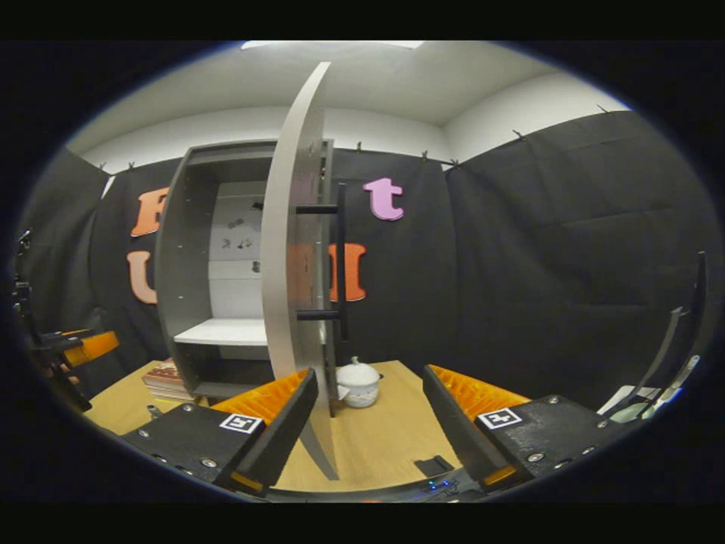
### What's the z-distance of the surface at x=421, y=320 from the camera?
1.157m

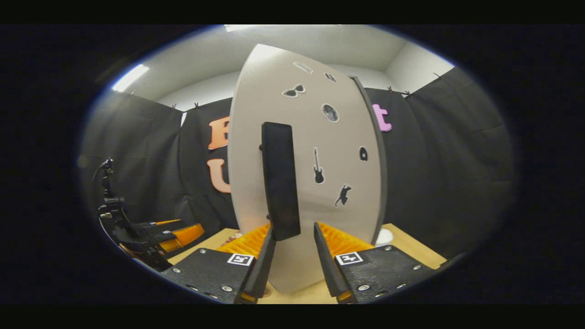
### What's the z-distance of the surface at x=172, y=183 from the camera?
0.807m

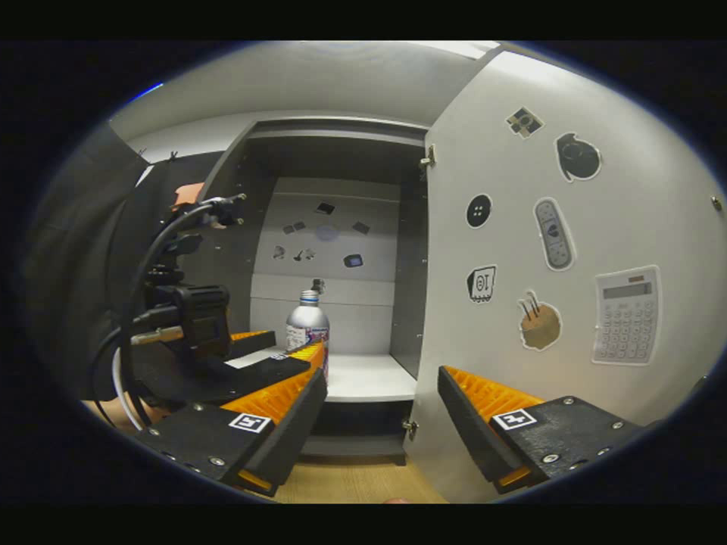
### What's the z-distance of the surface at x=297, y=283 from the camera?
0.615m

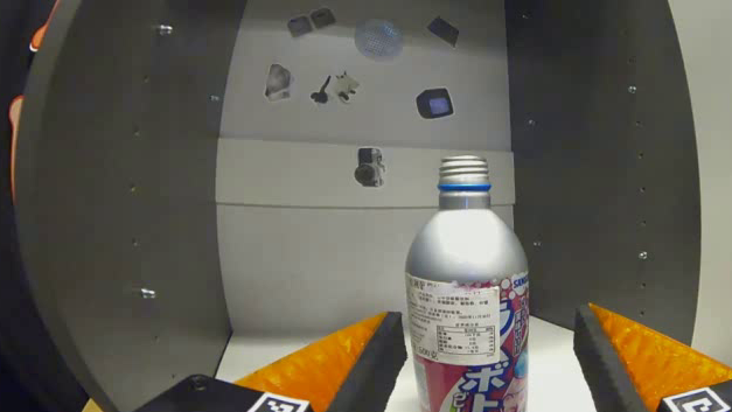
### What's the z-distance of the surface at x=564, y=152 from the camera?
0.341m

